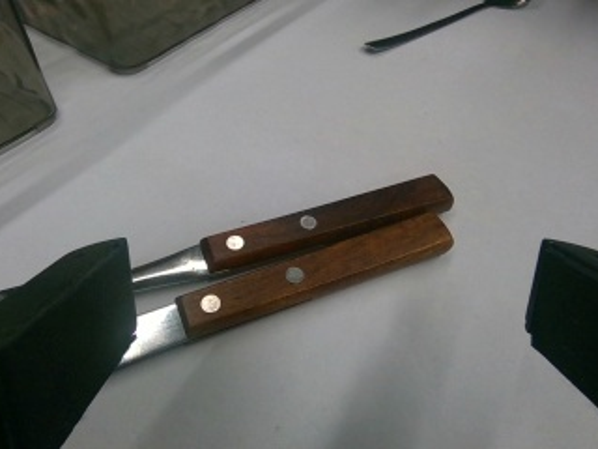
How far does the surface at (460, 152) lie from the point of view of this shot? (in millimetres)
195 mm
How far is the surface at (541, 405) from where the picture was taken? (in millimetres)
127 mm
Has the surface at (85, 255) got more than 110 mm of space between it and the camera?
No
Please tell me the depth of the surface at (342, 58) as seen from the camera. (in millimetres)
232 mm
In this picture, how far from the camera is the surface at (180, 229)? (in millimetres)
150 mm
